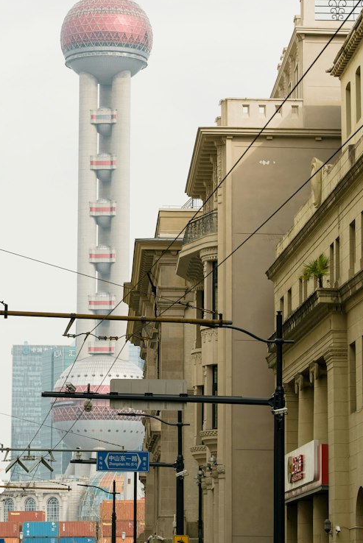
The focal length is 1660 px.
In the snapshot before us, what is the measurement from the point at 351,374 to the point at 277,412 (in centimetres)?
1120

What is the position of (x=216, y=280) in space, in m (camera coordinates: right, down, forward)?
(1.51, 0.39, 71.34)

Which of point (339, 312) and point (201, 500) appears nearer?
point (339, 312)

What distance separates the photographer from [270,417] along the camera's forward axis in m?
68.4

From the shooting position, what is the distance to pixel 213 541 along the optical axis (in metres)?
72.3

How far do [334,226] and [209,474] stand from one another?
23.5 metres

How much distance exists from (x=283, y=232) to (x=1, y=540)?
20759 millimetres

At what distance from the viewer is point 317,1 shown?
75.0m

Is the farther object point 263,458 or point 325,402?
point 263,458

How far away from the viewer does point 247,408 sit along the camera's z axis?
6960cm

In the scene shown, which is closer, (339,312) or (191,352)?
(339,312)

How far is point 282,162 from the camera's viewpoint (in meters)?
70.7

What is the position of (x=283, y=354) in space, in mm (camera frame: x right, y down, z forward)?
(3763, 3046, 61459)

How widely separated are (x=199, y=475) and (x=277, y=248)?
980 centimetres

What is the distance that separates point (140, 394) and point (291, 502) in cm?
2141

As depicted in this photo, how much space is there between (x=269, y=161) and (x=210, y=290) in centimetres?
605

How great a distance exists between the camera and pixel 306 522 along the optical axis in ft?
185

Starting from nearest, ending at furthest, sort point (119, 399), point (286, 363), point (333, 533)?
point (119, 399), point (333, 533), point (286, 363)

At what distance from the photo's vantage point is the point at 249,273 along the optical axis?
69.8m

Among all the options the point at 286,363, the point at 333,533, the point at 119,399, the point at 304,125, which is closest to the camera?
the point at 119,399

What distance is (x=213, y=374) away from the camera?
71511mm

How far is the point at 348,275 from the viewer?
4953cm

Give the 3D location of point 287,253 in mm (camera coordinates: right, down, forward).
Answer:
(3871, -662, 60889)
